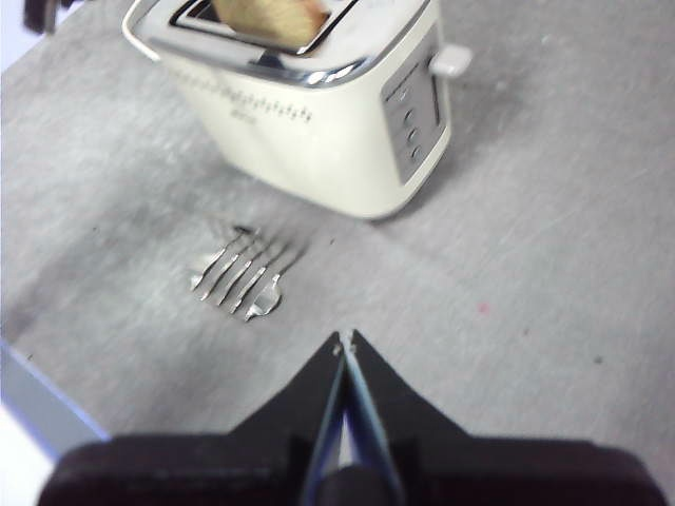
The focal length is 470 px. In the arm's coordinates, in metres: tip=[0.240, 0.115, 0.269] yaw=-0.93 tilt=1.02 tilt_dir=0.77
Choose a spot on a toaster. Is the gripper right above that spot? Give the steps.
Toaster: pixel (339, 120)
Going straight down, the gripper lands: below the picture
Offset right in the picture ≈ -0.027 m
Offset up in the picture ≈ 0.232 m
Picture right, in the arm's axes = (cos(yaw), sin(yaw)) = (cos(-0.93), sin(-0.93)) = (0.598, -0.802)
Picture up, in the arm's axes = (-sin(yaw), cos(yaw)) = (0.802, 0.598)
Move = offset right * picture right + offset up * picture up = -0.027 * (0.598, -0.802) + 0.232 * (0.802, 0.598) = (0.170, 0.160) m
Target = tip + move = (0.240, 0.115) + (0.170, 0.160) = (0.410, 0.275) m
Length of the move = sqrt(0.170^2 + 0.160^2) = 0.233 m
Lined up (within 0.02 m)? 0.233 >= 0.02, so no
